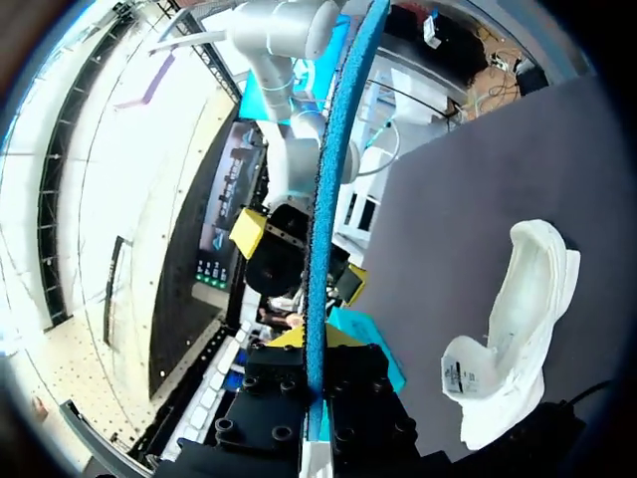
Operator: Checking: how far is the surface at (479, 162) from my camera right now? Tell me briefly.
Robot: Looks like 0.33 metres.
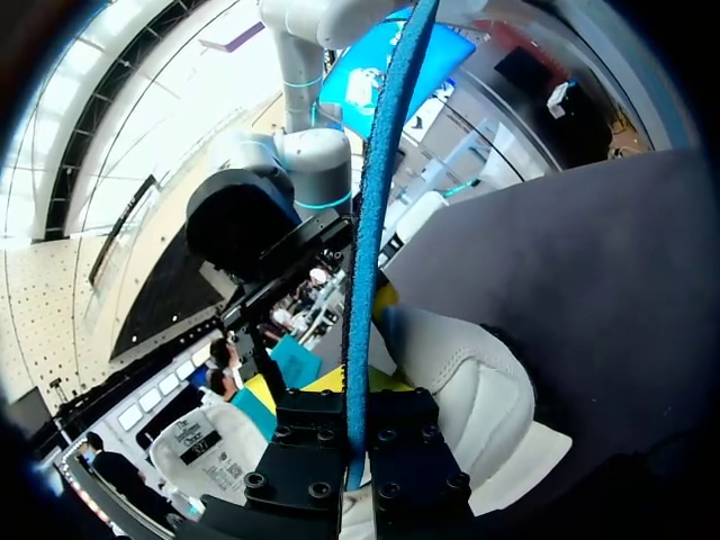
Operator: Checking: how far is the surface at (196, 412) from my camera right now? Tell me briefly.
Robot: Looks like 0.11 metres.
